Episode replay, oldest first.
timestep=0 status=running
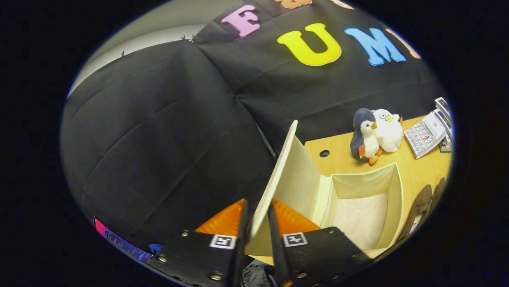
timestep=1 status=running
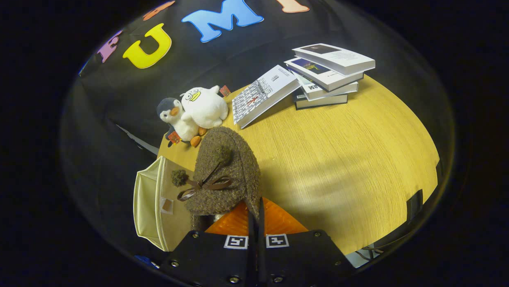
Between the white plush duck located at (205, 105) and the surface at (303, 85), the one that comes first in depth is the surface at (303, 85).
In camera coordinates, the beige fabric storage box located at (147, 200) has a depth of thirty centimetres.
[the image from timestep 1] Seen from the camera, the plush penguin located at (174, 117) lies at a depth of forty-four centimetres.
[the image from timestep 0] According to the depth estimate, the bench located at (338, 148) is sixty centimetres from the camera.
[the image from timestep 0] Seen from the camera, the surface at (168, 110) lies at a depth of fifty-seven centimetres.
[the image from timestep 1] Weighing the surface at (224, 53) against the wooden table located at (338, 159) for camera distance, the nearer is the wooden table located at (338, 159).
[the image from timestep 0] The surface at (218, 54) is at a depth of seventy-four centimetres.
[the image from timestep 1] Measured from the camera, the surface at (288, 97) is forty-four centimetres away.
